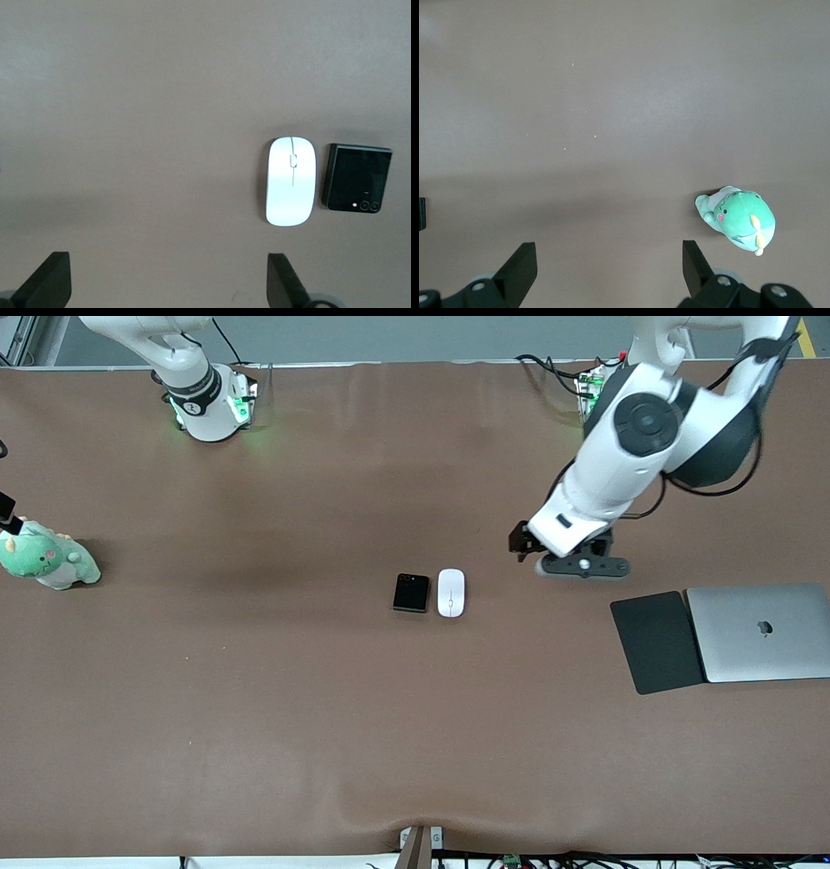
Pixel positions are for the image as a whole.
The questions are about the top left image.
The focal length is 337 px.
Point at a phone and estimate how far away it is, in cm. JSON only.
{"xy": [355, 179], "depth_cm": 41.8}
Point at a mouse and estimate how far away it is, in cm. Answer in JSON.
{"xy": [291, 181], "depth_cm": 40.1}
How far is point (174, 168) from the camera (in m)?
0.414
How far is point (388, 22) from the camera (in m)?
0.400
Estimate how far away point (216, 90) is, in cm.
40.2
